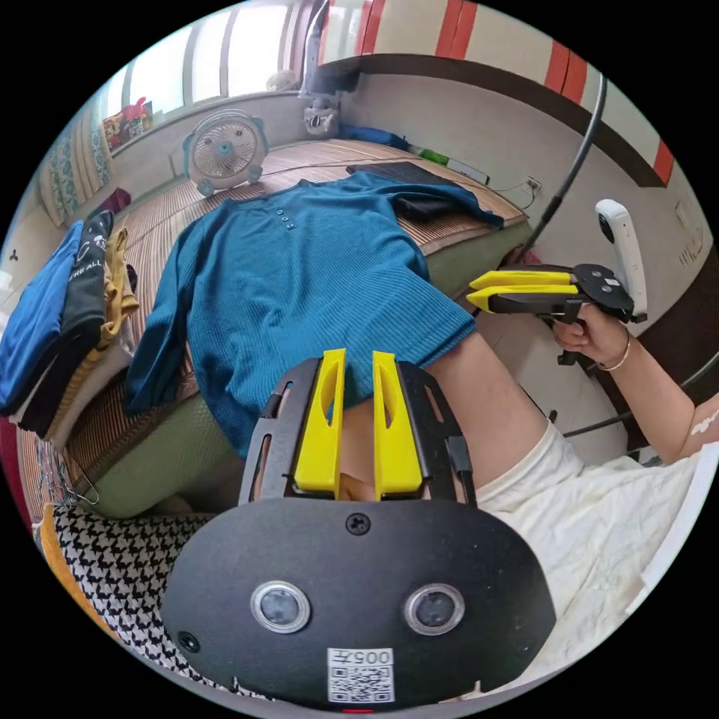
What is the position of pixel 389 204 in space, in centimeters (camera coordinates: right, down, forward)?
(7.2, -42.1, 46.4)

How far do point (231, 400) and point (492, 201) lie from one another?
1.267 meters

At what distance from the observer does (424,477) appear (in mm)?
65

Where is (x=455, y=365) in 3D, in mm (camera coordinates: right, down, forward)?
(111, 2, 237)

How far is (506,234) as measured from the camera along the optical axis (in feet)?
2.173

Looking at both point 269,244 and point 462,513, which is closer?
point 462,513

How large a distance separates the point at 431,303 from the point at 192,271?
0.436 metres

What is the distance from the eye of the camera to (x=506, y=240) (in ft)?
2.218

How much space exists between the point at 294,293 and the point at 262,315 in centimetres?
7.0

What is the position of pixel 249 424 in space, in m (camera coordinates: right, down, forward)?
(-0.158, 0.084, 0.264)

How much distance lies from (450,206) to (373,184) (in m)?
0.247

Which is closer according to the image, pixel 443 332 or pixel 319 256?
pixel 443 332

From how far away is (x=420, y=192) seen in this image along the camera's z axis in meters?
0.485

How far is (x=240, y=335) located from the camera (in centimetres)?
29.6

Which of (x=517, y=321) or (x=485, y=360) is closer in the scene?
(x=485, y=360)

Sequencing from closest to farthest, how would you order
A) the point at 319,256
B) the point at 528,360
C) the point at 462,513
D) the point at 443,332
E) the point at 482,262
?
1. the point at 462,513
2. the point at 443,332
3. the point at 319,256
4. the point at 482,262
5. the point at 528,360

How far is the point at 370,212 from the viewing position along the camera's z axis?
1.555 feet

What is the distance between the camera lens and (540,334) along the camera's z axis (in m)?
1.203

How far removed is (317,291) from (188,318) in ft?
0.780

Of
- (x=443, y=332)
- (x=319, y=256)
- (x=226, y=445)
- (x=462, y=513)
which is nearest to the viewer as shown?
(x=462, y=513)

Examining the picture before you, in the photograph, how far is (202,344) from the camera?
27.1 cm

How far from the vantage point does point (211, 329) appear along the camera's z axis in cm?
28.7

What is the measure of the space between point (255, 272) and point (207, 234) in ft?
0.662
